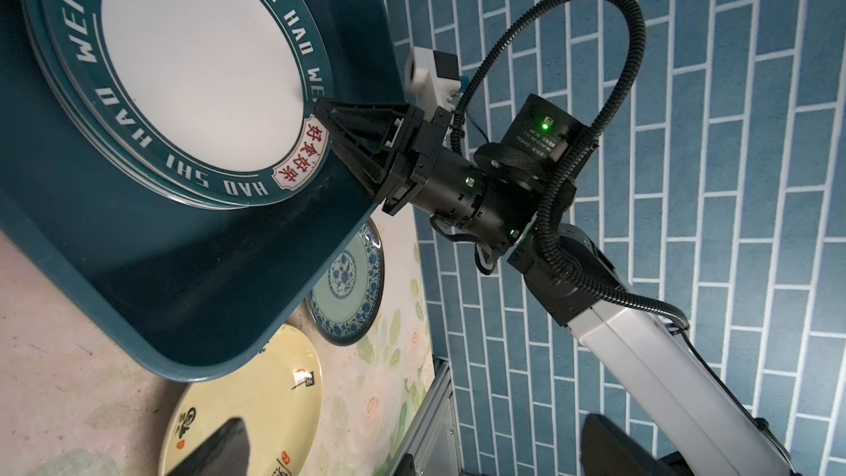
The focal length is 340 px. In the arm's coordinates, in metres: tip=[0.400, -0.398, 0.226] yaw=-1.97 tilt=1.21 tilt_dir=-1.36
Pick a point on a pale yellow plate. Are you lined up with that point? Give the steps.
Pale yellow plate: at (269, 392)
Going straight down, the gripper lands at: (49, 360)
Gap right in the picture: about 0.152 m
Gap up in the picture: about -0.059 m
Picture right, in the arm's axes = (cos(yaw), sin(yaw)) = (cos(-1.97), sin(-1.97)) = (-0.389, -0.921)
Picture up, in the arm's axes = (-sin(yaw), cos(yaw)) = (0.921, -0.389)
Move = gap right * picture right + gap up * picture up = 0.152 * (-0.389, -0.921) + (-0.059) * (0.921, -0.389) = (-0.113, -0.117) m
New position = tip + move = (0.400, -0.398) + (-0.113, -0.117) = (0.287, -0.515) m
Distance to move = sqrt((-0.113)^2 + (-0.117)^2) = 0.163 m
Lined up (within 0.02 m)? 0.163 >= 0.02, so no
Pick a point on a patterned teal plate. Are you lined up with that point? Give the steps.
Patterned teal plate: at (343, 299)
Going straight down, the gripper lands at: (49, 360)
Gap right in the picture: about 0.253 m
Gap up in the picture: about 0.011 m
Picture right, in the arm's axes = (cos(yaw), sin(yaw)) = (cos(-1.97), sin(-1.97)) = (-0.389, -0.921)
Picture up, in the arm's axes = (-sin(yaw), cos(yaw)) = (0.921, -0.389)
Move = gap right * picture right + gap up * picture up = 0.253 * (-0.389, -0.921) + 0.011 * (0.921, -0.389) = (-0.088, -0.237) m
New position = tip + move = (0.400, -0.398) + (-0.088, -0.237) = (0.312, -0.635) m
Distance to move = sqrt((-0.088)^2 + (-0.237)^2) = 0.253 m
Lined up (within 0.02 m)? 0.253 >= 0.02, so no
